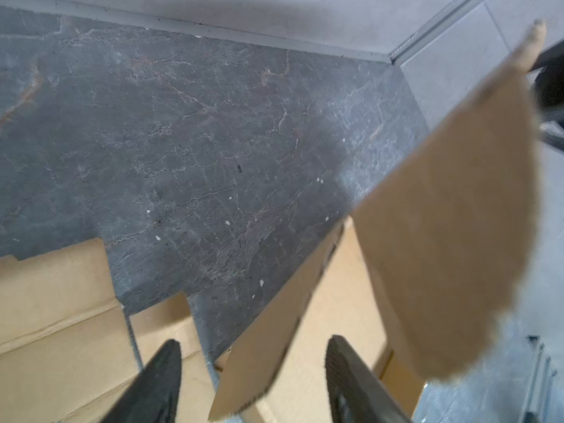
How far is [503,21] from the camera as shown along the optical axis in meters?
0.61

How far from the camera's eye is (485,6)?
62.0 cm

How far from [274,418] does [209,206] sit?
193mm

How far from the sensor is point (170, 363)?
8.9cm

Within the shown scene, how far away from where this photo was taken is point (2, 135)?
18.0 cm

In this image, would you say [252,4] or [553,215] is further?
[553,215]

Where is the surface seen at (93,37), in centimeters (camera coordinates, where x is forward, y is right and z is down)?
(24.1, -18.6, -16.0)

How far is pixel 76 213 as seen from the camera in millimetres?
197

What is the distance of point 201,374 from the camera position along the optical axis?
0.22 metres

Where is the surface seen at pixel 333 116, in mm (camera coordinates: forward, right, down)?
(458, 84, -149)

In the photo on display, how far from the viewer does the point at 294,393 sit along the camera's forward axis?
27.3cm

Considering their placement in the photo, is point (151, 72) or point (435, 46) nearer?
point (151, 72)

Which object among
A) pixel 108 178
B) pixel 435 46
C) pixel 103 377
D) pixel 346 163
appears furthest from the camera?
pixel 435 46

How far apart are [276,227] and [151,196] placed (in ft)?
0.47

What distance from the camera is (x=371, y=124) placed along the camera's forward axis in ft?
1.74

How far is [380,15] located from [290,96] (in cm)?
29.9

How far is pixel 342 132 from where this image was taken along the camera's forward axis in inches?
18.17

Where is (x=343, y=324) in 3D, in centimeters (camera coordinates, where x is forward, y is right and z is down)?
(33.9, 7.2, 12.7)

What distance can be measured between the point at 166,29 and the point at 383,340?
0.45m

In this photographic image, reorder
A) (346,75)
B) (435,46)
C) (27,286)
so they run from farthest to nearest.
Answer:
(435,46), (346,75), (27,286)

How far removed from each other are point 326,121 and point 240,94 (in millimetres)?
161

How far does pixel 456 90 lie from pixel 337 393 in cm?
80.7

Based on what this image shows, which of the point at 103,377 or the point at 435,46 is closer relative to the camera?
the point at 103,377
